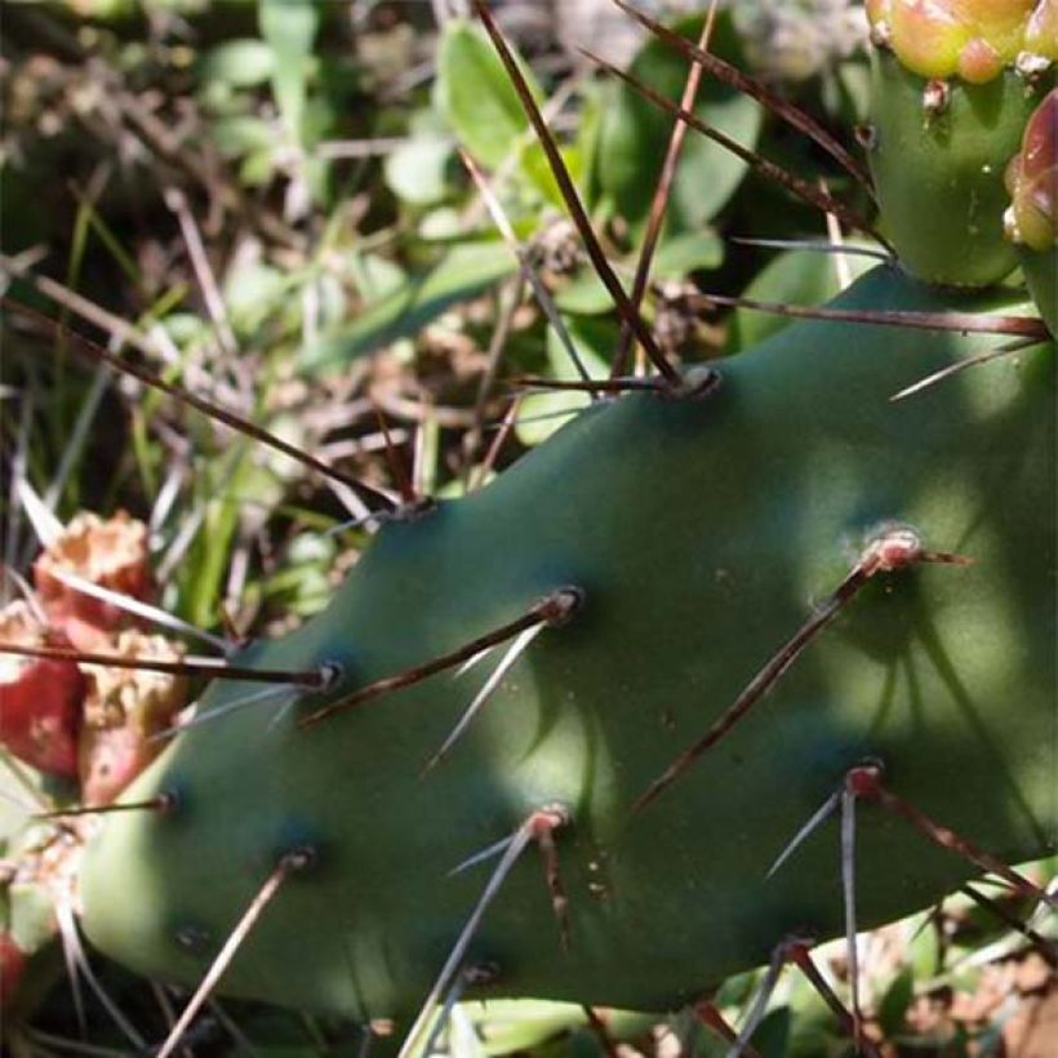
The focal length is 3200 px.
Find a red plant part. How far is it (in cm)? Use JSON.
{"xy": [127, 716], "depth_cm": 40.0}
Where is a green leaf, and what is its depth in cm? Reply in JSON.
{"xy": [653, 132], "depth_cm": 47.7}
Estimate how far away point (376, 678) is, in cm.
33.9
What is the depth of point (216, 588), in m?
0.47
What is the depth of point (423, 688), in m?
0.34
